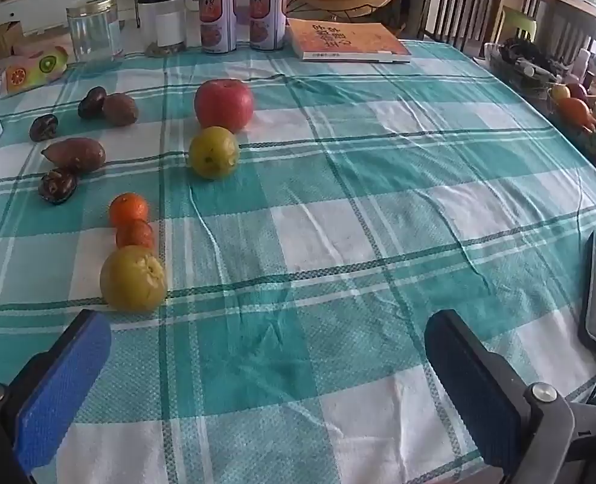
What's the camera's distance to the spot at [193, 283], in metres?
0.28 metres

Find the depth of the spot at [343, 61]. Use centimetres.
58 centimetres

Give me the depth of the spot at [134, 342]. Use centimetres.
24 centimetres

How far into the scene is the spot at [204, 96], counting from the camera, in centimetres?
38 centimetres

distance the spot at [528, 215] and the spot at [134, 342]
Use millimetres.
403 millimetres

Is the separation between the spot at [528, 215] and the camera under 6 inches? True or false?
false

